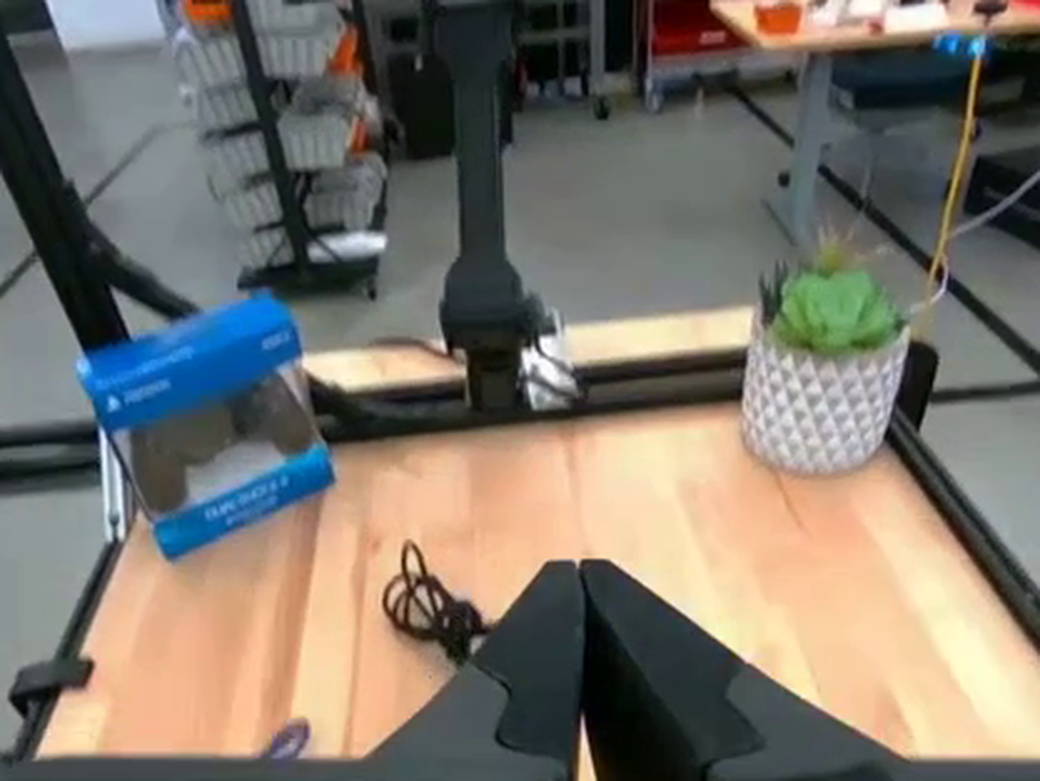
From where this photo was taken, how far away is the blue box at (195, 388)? 63.5 cm
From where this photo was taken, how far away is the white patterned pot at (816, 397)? 66.4 cm
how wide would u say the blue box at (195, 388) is 15.6 cm
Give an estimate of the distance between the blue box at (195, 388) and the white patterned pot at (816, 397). 50.1 cm
